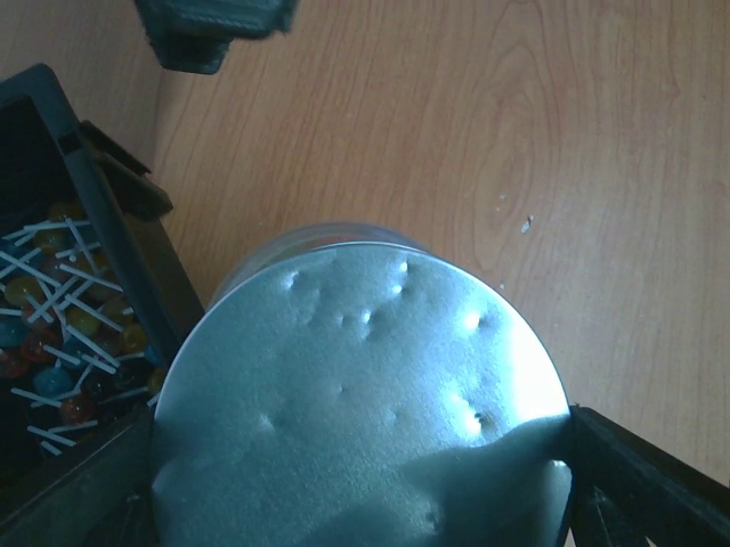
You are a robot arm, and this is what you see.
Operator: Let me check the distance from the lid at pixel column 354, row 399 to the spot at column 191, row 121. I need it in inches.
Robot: 8.3 inches
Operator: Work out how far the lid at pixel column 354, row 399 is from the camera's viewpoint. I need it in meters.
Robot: 0.084 meters
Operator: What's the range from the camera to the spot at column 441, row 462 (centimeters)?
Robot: 8.2 centimeters
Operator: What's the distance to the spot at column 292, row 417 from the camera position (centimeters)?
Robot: 8.4 centimeters
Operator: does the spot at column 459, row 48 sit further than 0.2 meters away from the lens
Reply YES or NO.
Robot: YES
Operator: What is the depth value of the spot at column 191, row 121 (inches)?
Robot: 9.5 inches
